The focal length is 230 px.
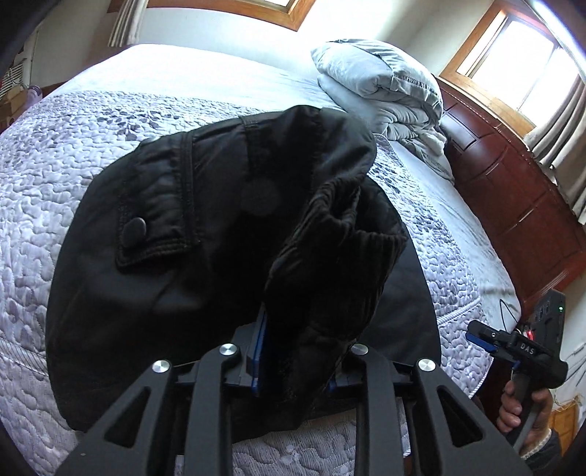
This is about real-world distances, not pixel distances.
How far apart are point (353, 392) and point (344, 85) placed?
1210mm

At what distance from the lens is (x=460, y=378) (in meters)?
0.261

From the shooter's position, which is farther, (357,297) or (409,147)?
(409,147)

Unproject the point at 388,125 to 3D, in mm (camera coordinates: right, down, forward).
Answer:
(436, -562, 839)

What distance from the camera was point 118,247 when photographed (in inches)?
5.11

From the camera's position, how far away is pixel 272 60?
1.372 m

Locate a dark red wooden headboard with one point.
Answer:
(520, 205)

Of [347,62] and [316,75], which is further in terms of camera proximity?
[316,75]

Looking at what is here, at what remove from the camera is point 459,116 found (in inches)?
39.53

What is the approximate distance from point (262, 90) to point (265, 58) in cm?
117.8

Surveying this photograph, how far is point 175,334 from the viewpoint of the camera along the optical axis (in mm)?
128

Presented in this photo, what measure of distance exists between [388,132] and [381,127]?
50 mm

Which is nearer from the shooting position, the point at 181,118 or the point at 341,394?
the point at 341,394

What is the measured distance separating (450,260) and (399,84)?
804 mm

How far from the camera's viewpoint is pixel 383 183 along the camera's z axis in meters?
0.530

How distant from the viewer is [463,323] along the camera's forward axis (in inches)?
13.68

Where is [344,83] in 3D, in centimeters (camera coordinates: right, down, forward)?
(25.6, -82.3, 87.3)

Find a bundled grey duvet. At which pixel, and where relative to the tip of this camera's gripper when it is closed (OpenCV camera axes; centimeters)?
[388,92], offset (44.8, -76.8, 65.7)

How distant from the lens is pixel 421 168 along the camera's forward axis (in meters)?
0.836
